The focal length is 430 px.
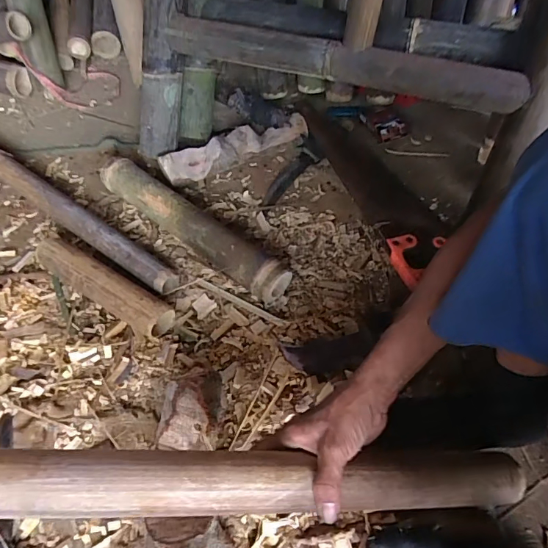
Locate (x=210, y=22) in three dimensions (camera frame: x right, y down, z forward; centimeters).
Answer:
(-10.9, -43.2, 74.0)

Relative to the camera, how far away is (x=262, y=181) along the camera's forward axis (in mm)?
850

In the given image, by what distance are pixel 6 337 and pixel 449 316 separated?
2.090 feet

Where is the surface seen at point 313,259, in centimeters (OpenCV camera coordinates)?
(6.8, -2.5, 74.4)

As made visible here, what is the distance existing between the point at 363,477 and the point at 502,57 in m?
0.647

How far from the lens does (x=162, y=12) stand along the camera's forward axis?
732 mm

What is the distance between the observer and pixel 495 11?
107.8 cm

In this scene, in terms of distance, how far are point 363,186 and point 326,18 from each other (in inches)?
11.66

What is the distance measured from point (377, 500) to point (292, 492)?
90 millimetres

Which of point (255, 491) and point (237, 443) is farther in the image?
point (237, 443)

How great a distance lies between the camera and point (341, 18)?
0.721 meters

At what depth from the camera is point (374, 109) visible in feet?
3.094

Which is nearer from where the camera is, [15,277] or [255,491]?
[255,491]

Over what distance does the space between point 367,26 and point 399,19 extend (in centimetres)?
27.0

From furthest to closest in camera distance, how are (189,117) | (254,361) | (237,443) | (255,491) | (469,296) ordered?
(189,117), (254,361), (237,443), (255,491), (469,296)

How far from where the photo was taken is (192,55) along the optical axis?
78.0 centimetres

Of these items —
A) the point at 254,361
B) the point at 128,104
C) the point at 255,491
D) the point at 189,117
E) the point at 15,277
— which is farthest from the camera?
the point at 128,104

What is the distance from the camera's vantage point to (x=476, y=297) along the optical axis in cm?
35.7

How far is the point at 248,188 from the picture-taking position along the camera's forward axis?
83.8 centimetres

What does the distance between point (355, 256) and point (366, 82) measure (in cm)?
28.2

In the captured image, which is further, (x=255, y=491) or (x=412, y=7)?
(x=412, y=7)

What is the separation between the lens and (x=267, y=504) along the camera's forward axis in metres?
0.403

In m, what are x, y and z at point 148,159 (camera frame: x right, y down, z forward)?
(-0.251, -0.227, 0.857)
